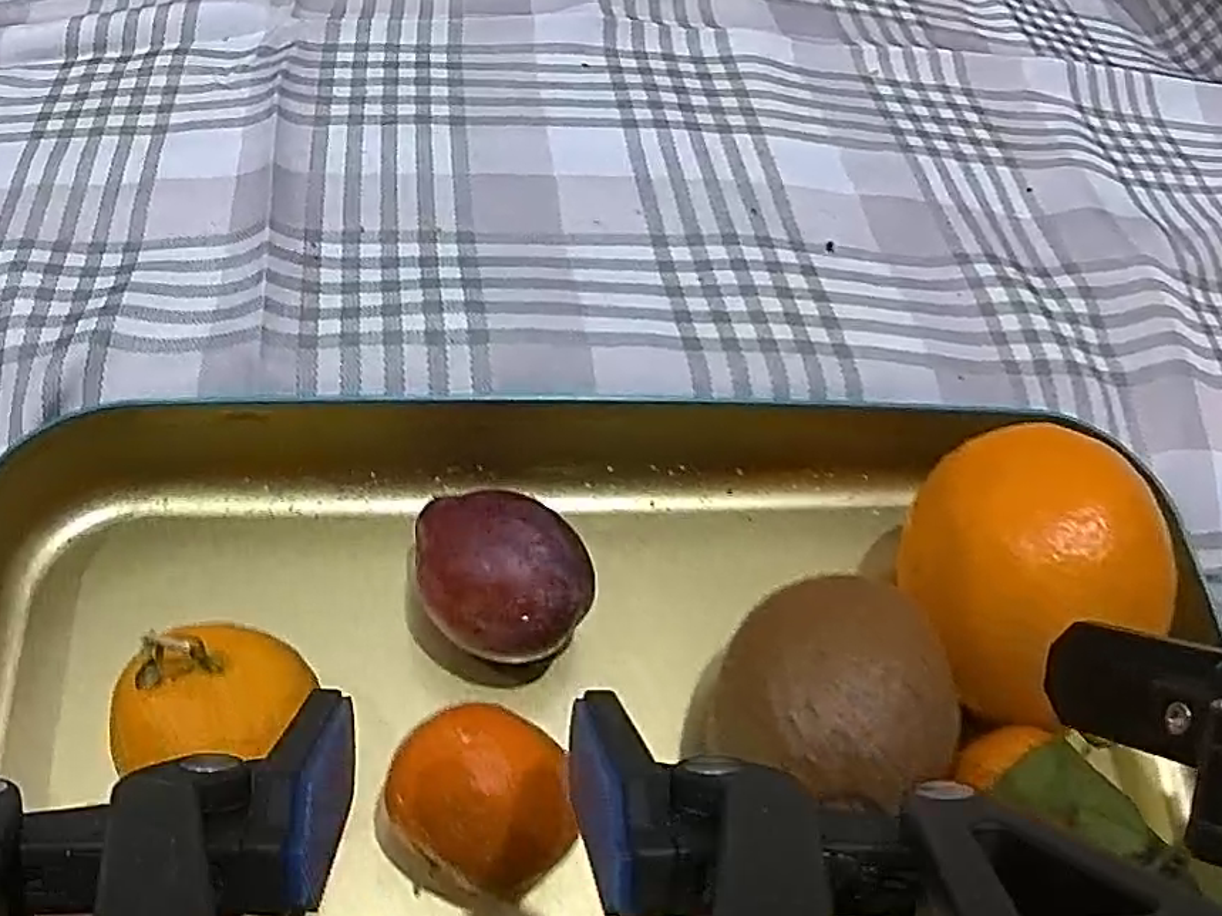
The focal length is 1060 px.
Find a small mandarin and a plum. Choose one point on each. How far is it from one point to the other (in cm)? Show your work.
Small mandarin: at (477, 800), depth ~ 18.8 cm
Plum: at (504, 572), depth ~ 22.5 cm
Offset in the image plane ~ 3.9 cm
Depth offset = 22.5 - 18.8 = 3.7 cm
Straight-line distance = sqrt(offset in the image plane**2 + depth offset**2) = sqrt(3.9**2 + 3.7**2) = 5.4 cm
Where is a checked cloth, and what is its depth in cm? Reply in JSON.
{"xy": [463, 152], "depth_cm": 31.6}
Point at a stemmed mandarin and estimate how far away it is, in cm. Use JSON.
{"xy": [208, 707], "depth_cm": 19.3}
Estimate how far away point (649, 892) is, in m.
0.10
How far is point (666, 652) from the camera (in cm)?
24.4
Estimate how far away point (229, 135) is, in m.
0.32
